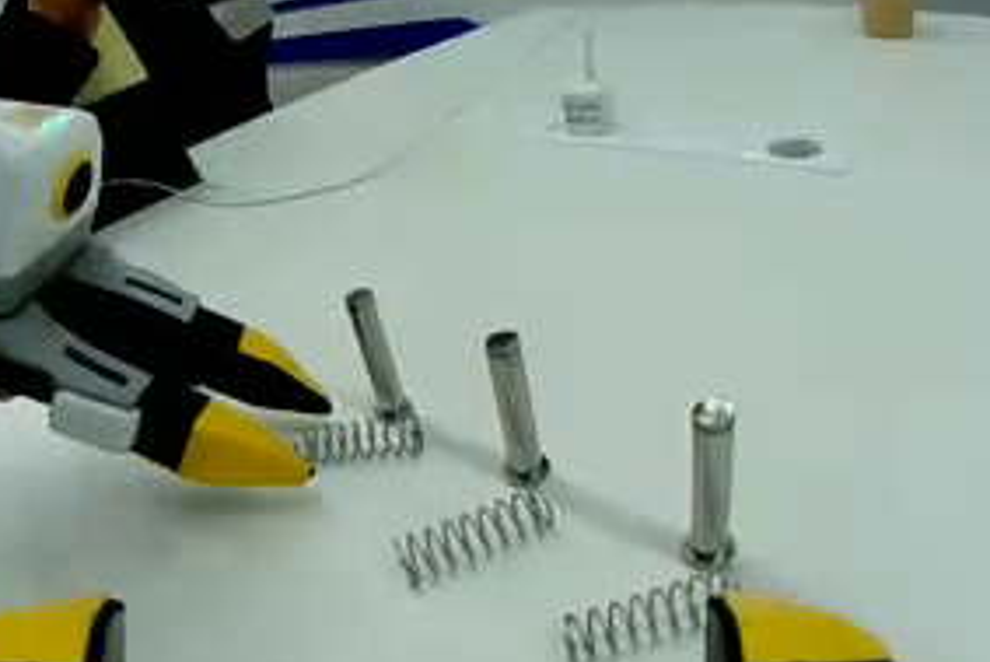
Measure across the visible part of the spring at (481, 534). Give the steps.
Actual span ~ 5.3 cm
Endpoints: (403, 566), (549, 507)
Span in pixels = sqrt((549 - 403)**2 + (566 - 507)**2) = 157 px
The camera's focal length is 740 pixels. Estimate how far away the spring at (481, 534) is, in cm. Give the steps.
Distance from the camera = focal length * actual span / span in pixels = 740 * 5.3 / 157 = 25.0 cm
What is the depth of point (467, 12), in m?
2.956
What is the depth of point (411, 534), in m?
0.243
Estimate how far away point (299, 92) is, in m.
4.168
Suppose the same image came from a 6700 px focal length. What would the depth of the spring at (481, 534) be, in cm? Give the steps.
Distance from the camera = focal length * actual span / span in pixels = 6700 * 5.3 / 157 = 226.2 cm
